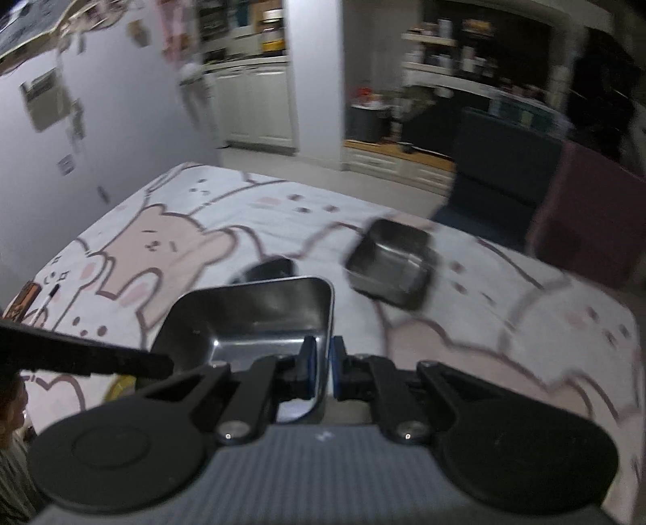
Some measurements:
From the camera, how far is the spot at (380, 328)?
about 0.39 meters

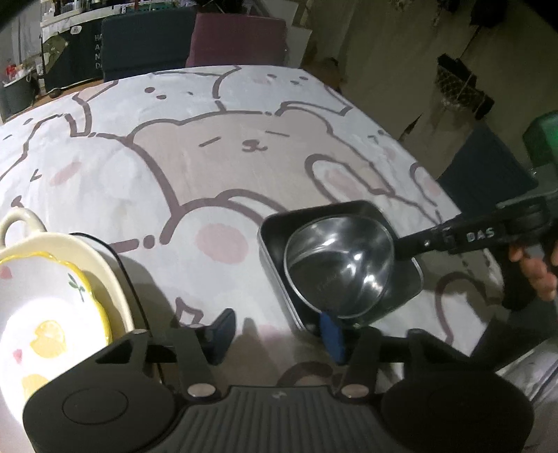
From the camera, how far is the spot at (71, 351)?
about 0.13 meters

